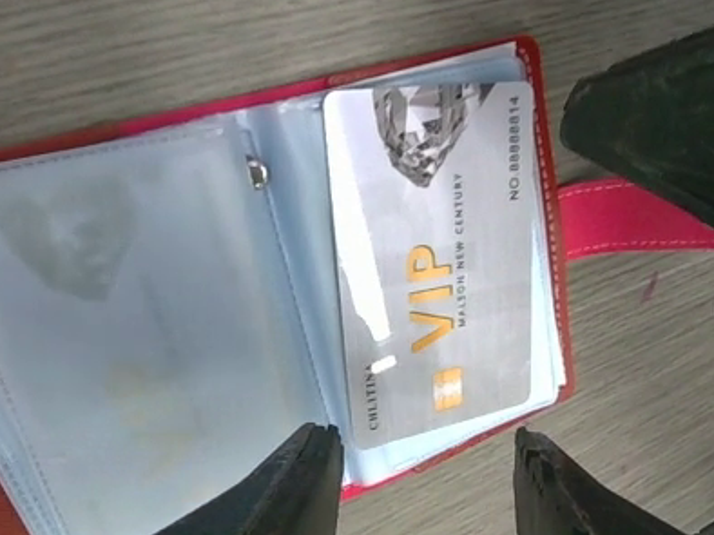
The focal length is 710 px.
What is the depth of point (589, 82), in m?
0.14
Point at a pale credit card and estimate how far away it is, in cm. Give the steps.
Location: (432, 164)
Opposite edges: (427, 87), (453, 423)
Size in the image = sqrt((453 - 427)^2 + (423 - 87)^2) = 337 px
Physical size ≈ 8.5 cm
Depth = focal length * physical size / size in the image = 710 * 8.5 / 337 = 17.9 cm
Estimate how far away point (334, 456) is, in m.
0.14
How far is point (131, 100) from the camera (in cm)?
13.9
